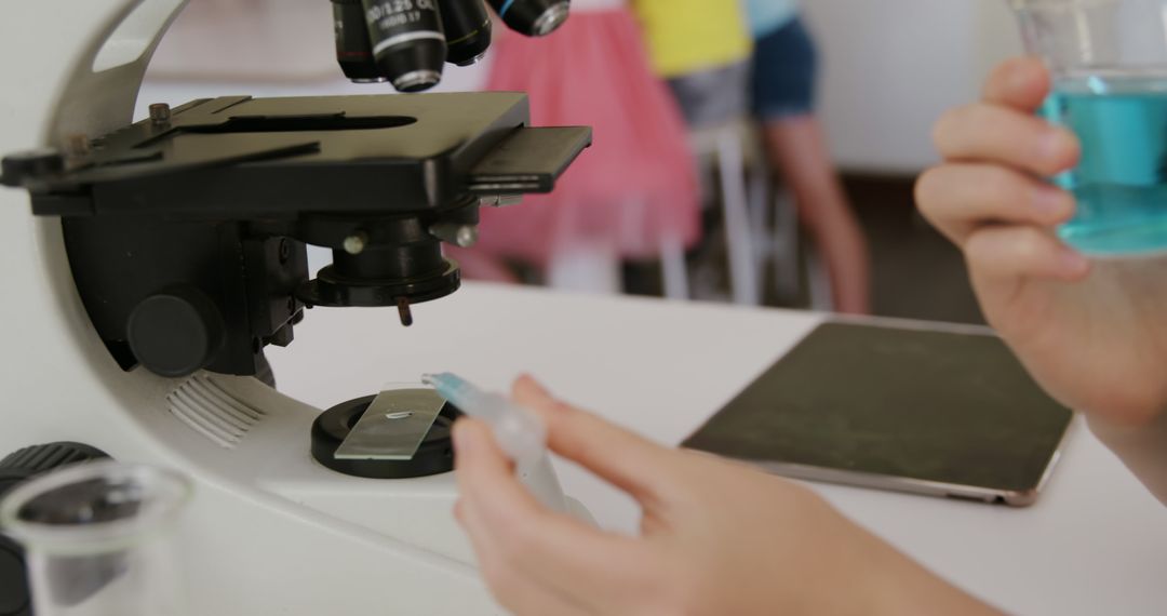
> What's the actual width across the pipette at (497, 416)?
1.2 cm
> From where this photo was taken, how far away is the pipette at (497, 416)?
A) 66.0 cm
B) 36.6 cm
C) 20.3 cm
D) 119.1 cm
A
